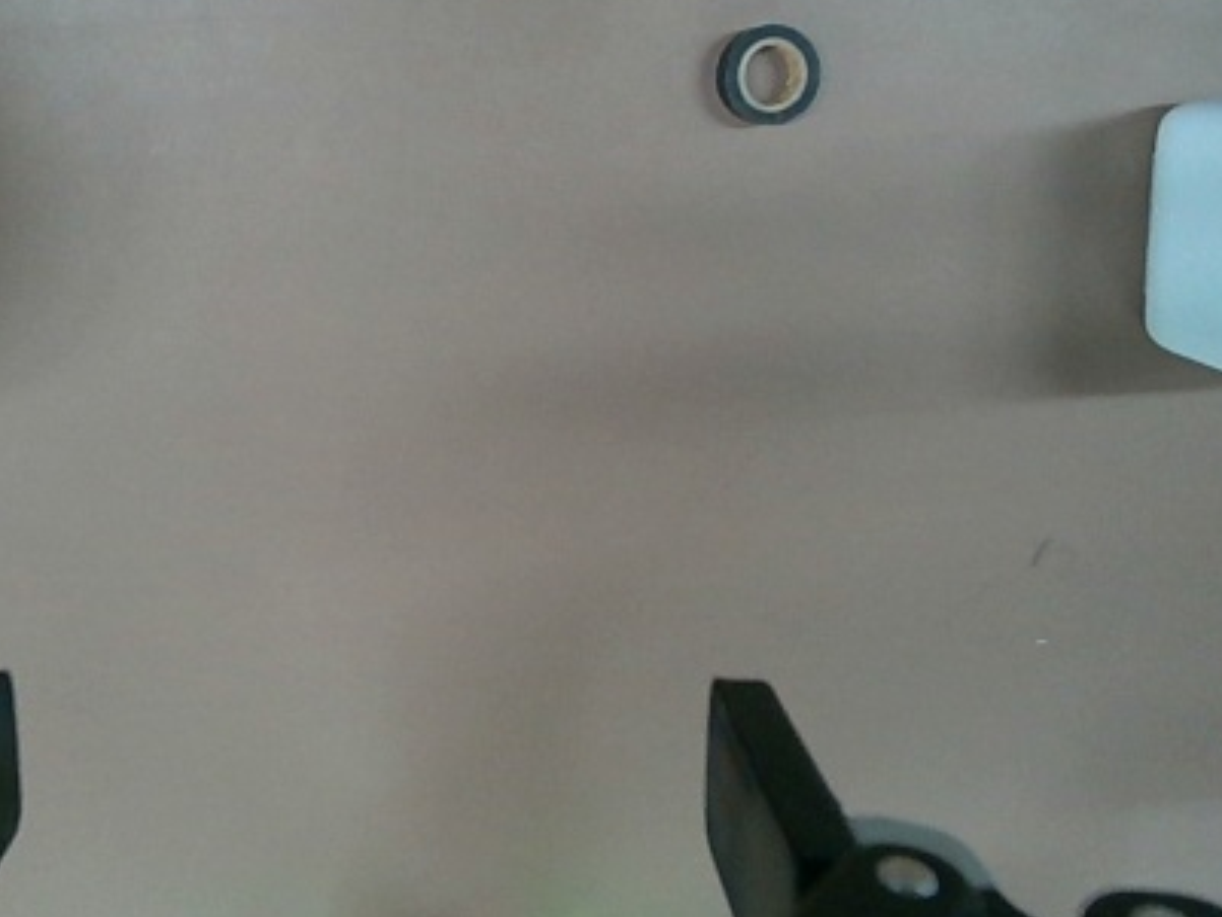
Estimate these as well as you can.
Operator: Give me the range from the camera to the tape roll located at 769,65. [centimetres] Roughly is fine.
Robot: 65 centimetres
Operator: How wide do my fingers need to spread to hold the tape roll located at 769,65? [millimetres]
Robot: 57 millimetres
